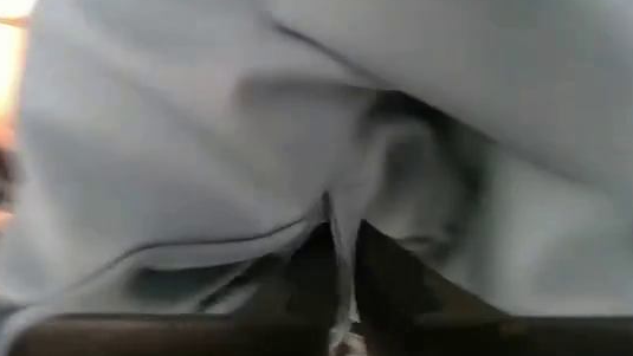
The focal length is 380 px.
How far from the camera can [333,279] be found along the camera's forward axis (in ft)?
0.24

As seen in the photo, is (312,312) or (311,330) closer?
(311,330)

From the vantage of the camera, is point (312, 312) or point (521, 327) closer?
point (521, 327)

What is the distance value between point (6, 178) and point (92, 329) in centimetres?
20.1

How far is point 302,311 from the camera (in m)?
0.06

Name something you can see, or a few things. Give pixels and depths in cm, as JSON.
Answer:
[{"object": "teal garment", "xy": [342, 224], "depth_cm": 9.6}]

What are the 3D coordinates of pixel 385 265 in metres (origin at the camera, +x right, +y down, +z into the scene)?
(0.014, 0.018, 0.078)

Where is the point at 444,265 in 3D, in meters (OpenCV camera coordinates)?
(0.043, 0.029, 0.129)

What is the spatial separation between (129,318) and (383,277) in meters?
0.05

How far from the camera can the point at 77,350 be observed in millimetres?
35

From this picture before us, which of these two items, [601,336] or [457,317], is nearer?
[601,336]

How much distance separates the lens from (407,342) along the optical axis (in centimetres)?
6.5

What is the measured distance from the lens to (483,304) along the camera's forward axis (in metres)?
0.06

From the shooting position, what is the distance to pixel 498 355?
0.04 metres

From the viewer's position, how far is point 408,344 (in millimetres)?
64

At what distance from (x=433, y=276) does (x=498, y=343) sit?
0.03m

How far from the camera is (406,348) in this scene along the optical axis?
0.07m

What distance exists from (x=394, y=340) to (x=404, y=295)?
0.035 feet
